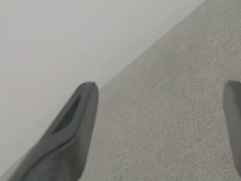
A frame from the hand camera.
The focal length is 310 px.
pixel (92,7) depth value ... 0.661 meters
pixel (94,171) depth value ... 0.389 meters
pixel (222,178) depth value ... 0.234 meters
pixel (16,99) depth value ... 0.857 meters
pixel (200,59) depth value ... 0.343 meters
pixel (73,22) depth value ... 0.688 meters
